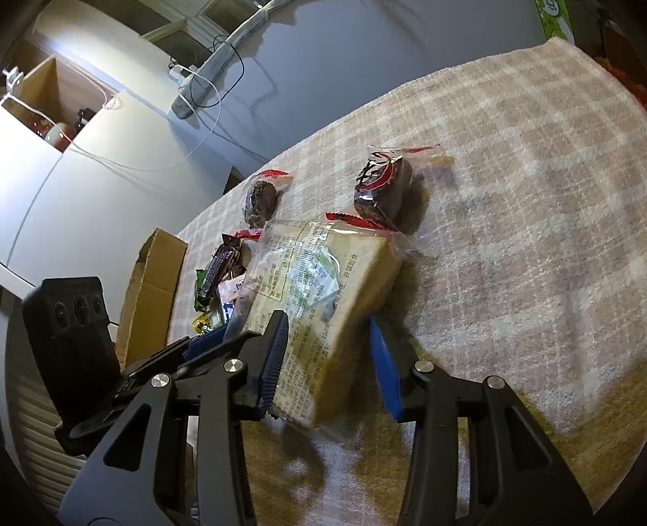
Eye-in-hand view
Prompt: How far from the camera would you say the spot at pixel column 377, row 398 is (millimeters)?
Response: About 114 mm from the camera.

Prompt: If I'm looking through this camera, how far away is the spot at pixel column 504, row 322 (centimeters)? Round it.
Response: The depth is 9 cm.

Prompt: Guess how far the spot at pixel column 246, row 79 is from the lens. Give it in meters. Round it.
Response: Close to 0.53 m.

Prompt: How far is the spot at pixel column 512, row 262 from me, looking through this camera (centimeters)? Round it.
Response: Roughly 10 cm.

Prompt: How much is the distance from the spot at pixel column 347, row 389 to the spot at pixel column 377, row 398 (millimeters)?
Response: It's about 17 mm.

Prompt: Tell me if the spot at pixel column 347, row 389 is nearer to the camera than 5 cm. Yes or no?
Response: No.

